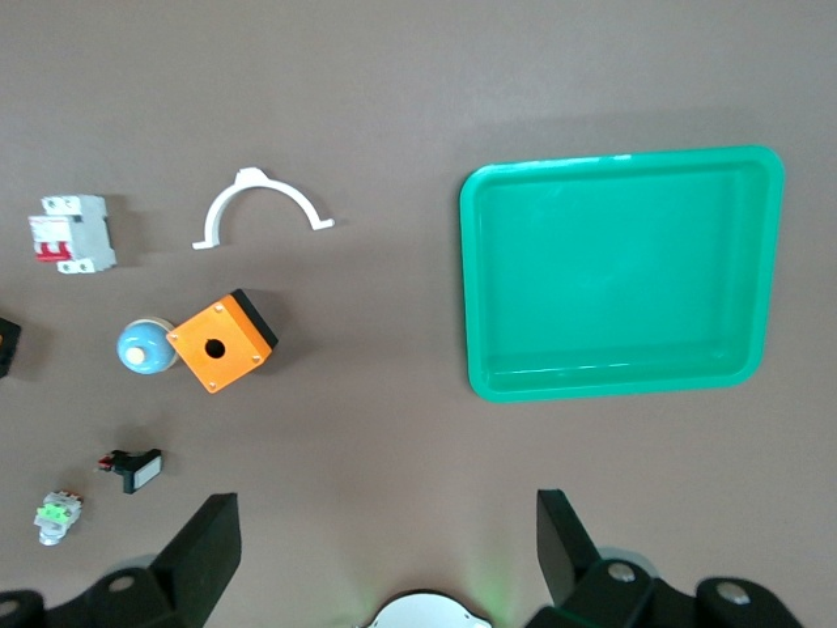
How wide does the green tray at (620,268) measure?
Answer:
33.3 cm
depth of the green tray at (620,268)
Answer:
56.4 cm
